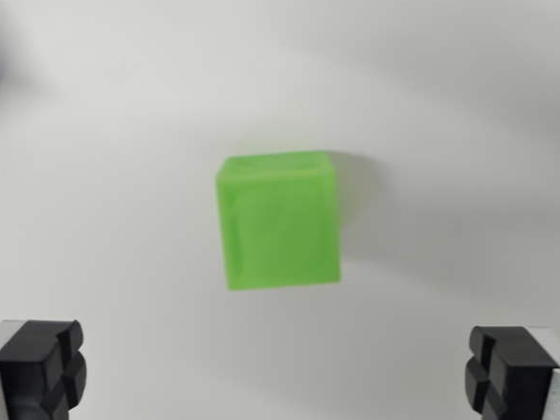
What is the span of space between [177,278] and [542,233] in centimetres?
20.9

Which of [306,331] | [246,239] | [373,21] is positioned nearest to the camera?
[246,239]

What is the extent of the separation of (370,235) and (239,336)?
0.098m

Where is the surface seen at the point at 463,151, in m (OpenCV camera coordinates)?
(0.100, -0.032, 0.262)

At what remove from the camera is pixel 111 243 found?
275mm

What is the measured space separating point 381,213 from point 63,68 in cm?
18.5

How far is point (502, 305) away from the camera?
0.934 feet

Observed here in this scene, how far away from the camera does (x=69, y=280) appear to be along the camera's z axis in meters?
0.281

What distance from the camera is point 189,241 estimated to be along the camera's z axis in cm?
27.5

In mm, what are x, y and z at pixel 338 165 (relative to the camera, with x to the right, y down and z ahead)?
(32, -24, 264)

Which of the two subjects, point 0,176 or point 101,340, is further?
point 101,340

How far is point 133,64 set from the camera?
0.252 meters

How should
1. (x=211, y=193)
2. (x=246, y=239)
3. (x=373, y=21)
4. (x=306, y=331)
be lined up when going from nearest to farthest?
1. (x=246, y=239)
2. (x=373, y=21)
3. (x=211, y=193)
4. (x=306, y=331)

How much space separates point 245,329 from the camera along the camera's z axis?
11.36 inches

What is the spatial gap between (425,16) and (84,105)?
181 mm

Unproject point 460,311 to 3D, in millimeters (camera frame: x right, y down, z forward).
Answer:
(106, 60, 285)

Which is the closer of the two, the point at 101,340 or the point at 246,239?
the point at 246,239

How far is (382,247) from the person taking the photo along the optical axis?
0.905ft

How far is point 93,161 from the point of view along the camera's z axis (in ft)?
0.866

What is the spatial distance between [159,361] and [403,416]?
0.506 ft

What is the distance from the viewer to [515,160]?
263 millimetres

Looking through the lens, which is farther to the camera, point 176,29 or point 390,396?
point 390,396
